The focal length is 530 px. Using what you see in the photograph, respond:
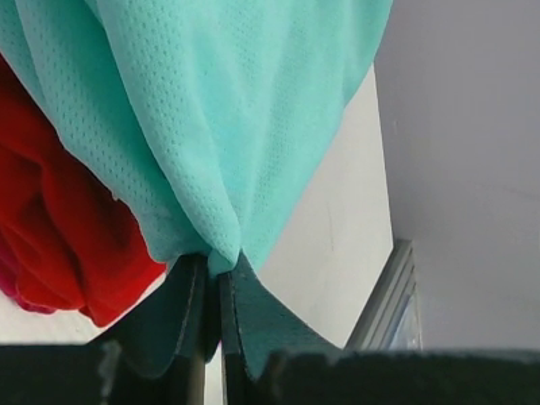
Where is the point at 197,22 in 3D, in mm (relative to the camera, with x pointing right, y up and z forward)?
(-16, 40, 115)

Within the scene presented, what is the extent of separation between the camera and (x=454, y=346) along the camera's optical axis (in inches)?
29.26

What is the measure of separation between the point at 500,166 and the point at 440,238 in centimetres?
12.2

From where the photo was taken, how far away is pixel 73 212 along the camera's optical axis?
0.484 feet

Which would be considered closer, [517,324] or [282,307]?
[282,307]

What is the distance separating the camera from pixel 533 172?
542 mm

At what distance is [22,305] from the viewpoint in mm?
186

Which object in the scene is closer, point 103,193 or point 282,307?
point 282,307

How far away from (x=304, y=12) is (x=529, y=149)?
0.417 metres

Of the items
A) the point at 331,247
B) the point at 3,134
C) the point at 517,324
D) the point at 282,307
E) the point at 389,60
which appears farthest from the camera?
the point at 517,324

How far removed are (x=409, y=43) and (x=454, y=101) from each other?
0.073 metres

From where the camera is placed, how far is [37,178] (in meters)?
0.141

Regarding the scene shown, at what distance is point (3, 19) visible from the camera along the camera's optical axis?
4.32 inches

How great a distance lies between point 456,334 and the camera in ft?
2.383

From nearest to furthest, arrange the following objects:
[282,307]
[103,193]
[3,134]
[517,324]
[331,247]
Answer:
[282,307] < [3,134] < [103,193] < [331,247] < [517,324]

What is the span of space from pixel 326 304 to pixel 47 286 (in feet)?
1.075

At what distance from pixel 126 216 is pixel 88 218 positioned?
1.4cm

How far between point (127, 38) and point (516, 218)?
55.9 cm

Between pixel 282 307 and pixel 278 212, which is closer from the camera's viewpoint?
pixel 282 307

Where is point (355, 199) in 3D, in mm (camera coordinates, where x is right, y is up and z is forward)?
(77, 3, 493)

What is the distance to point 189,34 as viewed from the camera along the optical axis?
11.4cm

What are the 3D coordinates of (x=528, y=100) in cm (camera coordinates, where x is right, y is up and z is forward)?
(23.5, 9.3, 50.2)

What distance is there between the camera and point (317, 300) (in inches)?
17.38
